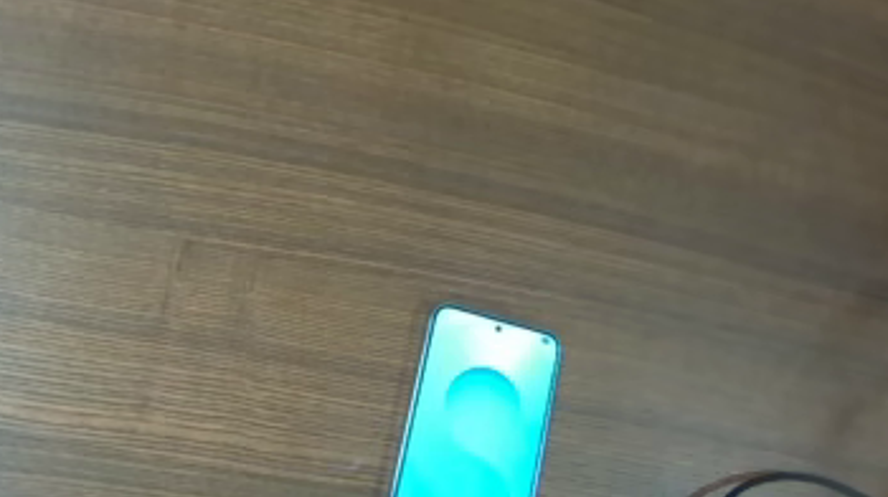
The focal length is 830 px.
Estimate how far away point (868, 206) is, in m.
0.491
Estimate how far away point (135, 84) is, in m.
0.414
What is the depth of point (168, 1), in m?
0.426
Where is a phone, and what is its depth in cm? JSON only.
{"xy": [488, 371], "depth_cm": 41.4}
